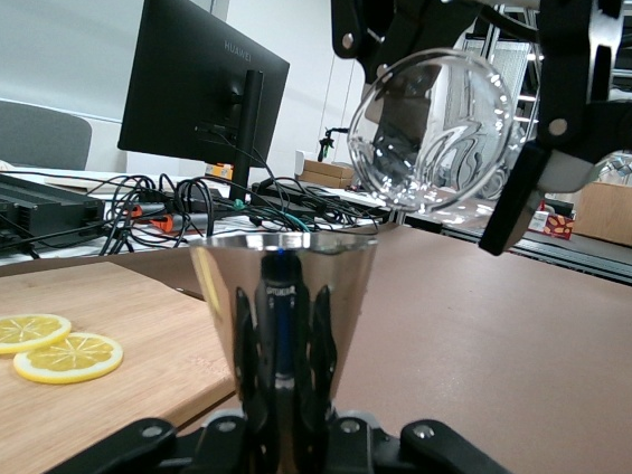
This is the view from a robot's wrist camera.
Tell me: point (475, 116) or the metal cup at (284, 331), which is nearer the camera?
the metal cup at (284, 331)
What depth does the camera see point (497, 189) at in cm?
20.5 centimeters
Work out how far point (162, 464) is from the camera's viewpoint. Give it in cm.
10.9 centimeters
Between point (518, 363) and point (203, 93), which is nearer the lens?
point (518, 363)
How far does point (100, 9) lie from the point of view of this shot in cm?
228.4 centimeters
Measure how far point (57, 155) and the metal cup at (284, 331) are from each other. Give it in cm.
214.6 centimeters
